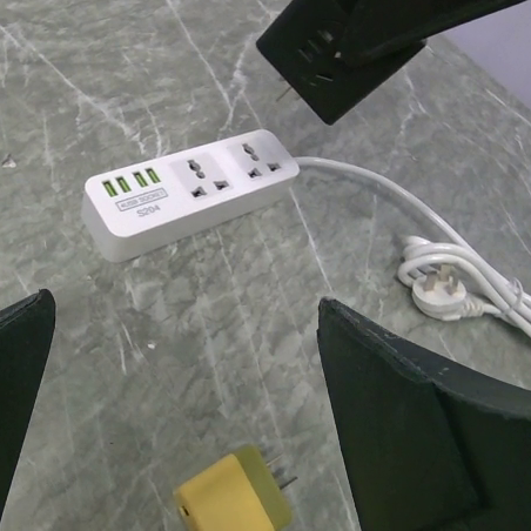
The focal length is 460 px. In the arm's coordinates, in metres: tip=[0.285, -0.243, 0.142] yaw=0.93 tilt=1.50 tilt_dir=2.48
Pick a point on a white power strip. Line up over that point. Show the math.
White power strip: at (142, 207)
Spot straight below the gripper: (126, 414)
Error right in the image ~ -0.007 m, ignoring height (the point only appears right of the landing spot because of the viewpoint)
Error up in the image ~ 0.115 m
Image right, in the arm's axes = (cos(yaw), sin(yaw)) = (cos(0.93), sin(0.93)) = (0.598, 0.802)
Image up, in the arm's axes = (-sin(yaw), cos(yaw)) = (-0.802, 0.598)
Move = error right * image right + error up * image up = -0.007 * (0.598, 0.802) + 0.115 * (-0.802, 0.598) = (-0.096, 0.063) m
Goal = tip + move = (0.285, -0.243) + (-0.096, 0.063) = (0.189, -0.180) m
Distance to move = sqrt((-0.096)**2 + 0.063**2) = 0.115 m
Lined up to begin with (within 0.02 m)? 0.115 >= 0.02, so no
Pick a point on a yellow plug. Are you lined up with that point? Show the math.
Yellow plug: at (234, 496)
Spot straight below the gripper: (126, 414)
Error right in the image ~ 0.052 m
Error up in the image ~ -0.041 m
Image right, in the arm's axes = (cos(yaw), sin(yaw)) = (cos(0.93), sin(0.93)) = (0.598, 0.802)
Image up, in the arm's axes = (-sin(yaw), cos(yaw)) = (-0.802, 0.598)
Move = error right * image right + error up * image up = 0.052 * (0.598, 0.802) + (-0.041) * (-0.802, 0.598) = (0.064, 0.017) m
Goal = tip + move = (0.285, -0.243) + (0.064, 0.017) = (0.349, -0.226) m
Distance to move = sqrt(0.064**2 + 0.017**2) = 0.066 m
Lined up (within 0.02 m)? 0.066 >= 0.02, so no
